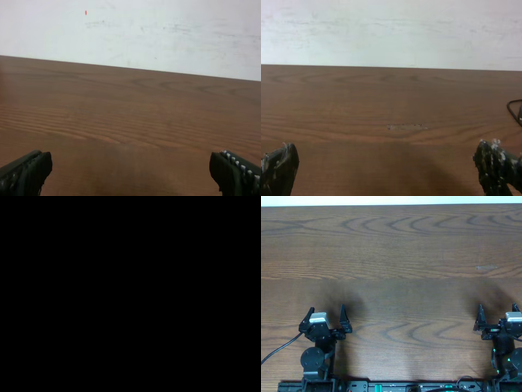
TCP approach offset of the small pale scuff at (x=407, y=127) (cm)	23
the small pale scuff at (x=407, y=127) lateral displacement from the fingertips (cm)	5 right
